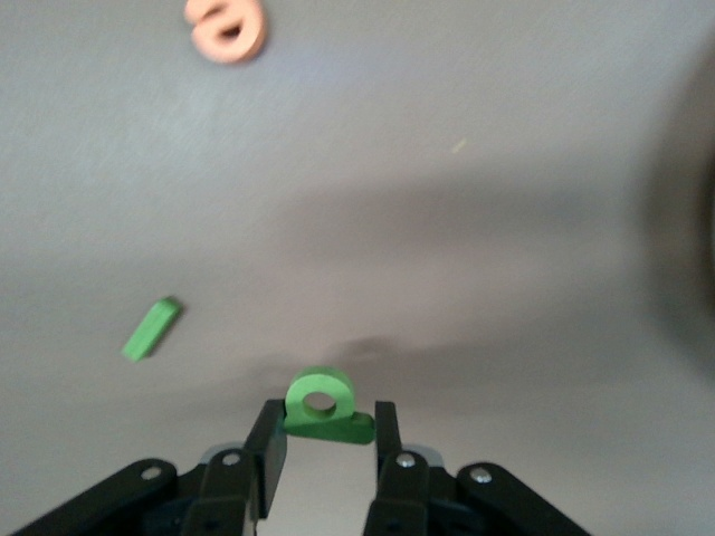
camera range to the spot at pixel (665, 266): 18.0 cm.
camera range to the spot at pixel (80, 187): 17.8 cm.
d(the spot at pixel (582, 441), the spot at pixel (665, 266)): 8.8 cm.
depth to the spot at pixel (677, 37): 16.0 cm.
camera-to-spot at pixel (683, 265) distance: 17.9 cm.
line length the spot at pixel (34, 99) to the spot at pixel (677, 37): 24.9 cm.
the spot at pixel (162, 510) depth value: 10.4 cm.
